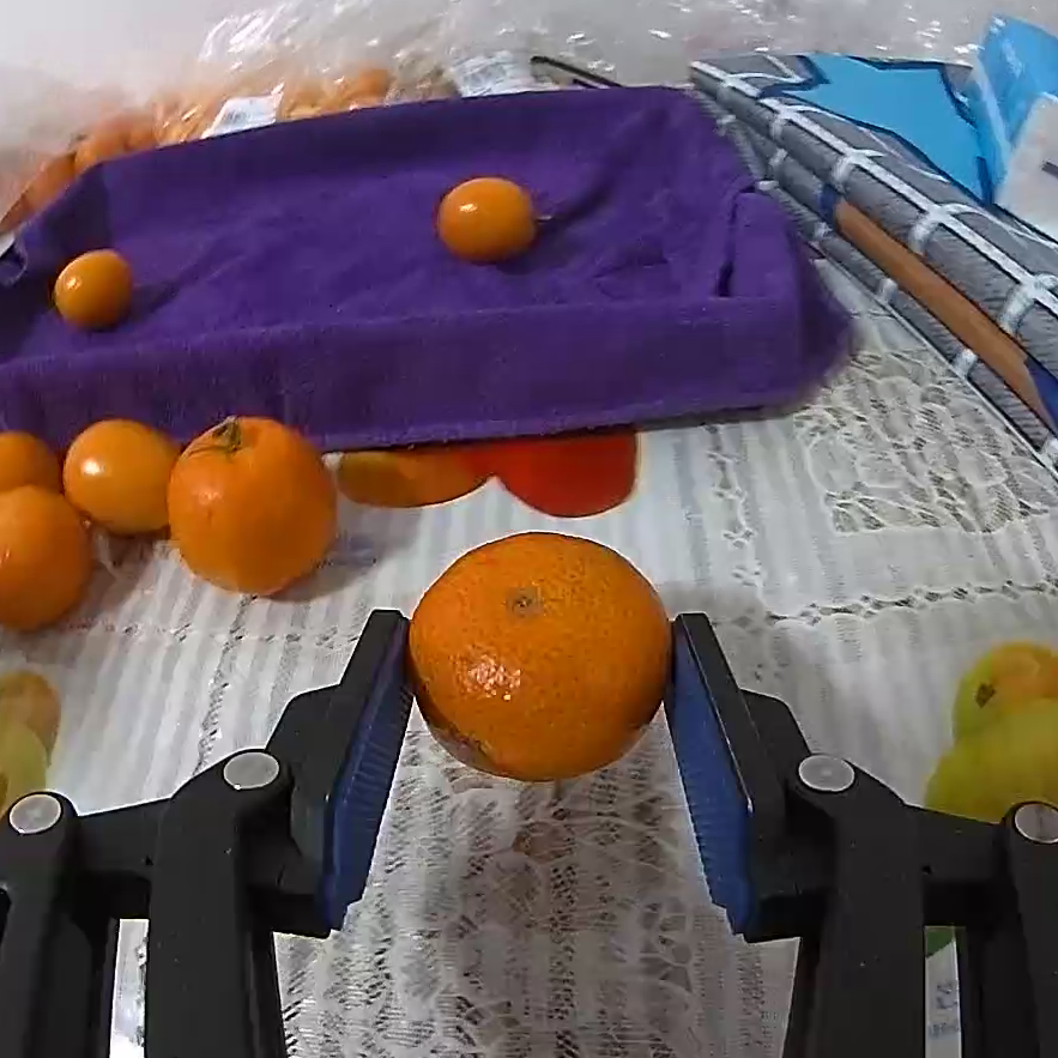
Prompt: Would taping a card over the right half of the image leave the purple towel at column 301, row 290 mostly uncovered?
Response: yes

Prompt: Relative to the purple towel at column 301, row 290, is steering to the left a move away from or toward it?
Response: toward

